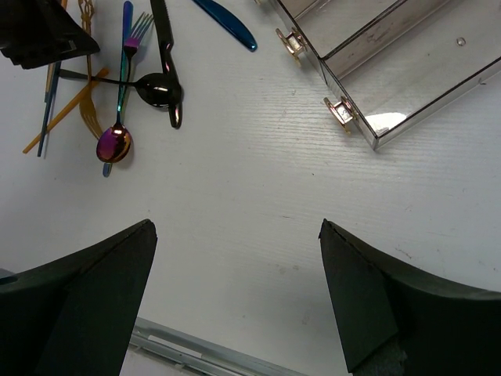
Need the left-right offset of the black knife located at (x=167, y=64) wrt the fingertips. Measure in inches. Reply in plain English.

The sideways correction needed to align the end effector with the black knife located at (x=167, y=64) is 3.7 inches to the left.

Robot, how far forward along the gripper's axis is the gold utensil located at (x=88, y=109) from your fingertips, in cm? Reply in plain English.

To be level with the gold utensil located at (x=88, y=109), the gripper must still advance 26.3 centimetres.

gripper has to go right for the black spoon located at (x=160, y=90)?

No

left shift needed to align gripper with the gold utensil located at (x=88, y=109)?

Yes

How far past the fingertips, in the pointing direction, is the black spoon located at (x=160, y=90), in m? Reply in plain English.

Only counting the approach direction, the black spoon located at (x=160, y=90) is forward of the fingertip plane by 0.233 metres.

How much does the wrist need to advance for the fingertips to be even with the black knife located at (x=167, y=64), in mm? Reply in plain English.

In the pointing direction, the distance still to close between the jaws and the black knife located at (x=167, y=64) is 265 millimetres.

